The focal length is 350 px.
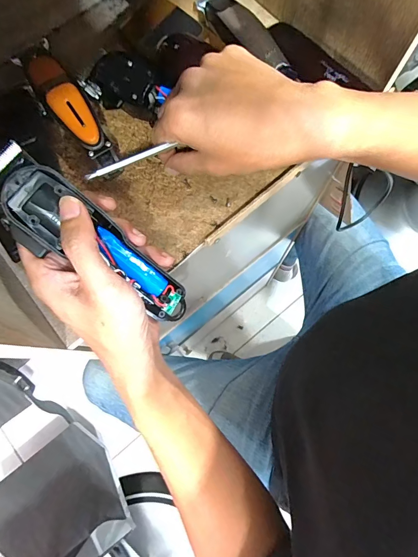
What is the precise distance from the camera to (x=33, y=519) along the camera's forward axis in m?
0.917

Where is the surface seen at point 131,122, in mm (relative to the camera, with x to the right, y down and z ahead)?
(-79, -160, 360)

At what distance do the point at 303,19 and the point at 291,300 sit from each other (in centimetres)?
90.6

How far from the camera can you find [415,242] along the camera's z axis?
1169 mm

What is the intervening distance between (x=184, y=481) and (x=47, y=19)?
0.468 meters

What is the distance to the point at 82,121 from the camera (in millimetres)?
326

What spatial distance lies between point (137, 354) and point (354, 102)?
24.4 centimetres

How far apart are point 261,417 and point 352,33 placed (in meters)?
0.491

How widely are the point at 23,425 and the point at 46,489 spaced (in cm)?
27.9

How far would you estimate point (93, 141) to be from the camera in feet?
1.071

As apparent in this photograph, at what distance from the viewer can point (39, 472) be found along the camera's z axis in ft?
3.129

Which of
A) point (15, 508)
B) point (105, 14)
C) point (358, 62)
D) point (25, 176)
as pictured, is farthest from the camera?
point (15, 508)

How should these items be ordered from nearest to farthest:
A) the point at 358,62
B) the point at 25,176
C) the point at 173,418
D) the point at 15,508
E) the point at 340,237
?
the point at 25,176 < the point at 173,418 < the point at 358,62 < the point at 340,237 < the point at 15,508

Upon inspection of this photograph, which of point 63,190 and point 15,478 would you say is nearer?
point 63,190

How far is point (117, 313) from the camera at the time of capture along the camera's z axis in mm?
242

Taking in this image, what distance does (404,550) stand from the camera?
0.165 meters

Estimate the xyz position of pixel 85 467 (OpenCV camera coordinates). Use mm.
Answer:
(-337, 516, 956)

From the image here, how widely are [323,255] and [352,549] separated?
49.7 centimetres

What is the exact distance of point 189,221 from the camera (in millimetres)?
334

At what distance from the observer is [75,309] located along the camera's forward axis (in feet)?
0.806

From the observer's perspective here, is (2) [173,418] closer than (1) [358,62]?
Yes

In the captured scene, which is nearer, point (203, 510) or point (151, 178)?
point (203, 510)

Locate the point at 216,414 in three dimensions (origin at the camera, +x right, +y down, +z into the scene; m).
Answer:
(0.011, 0.217, 0.560)
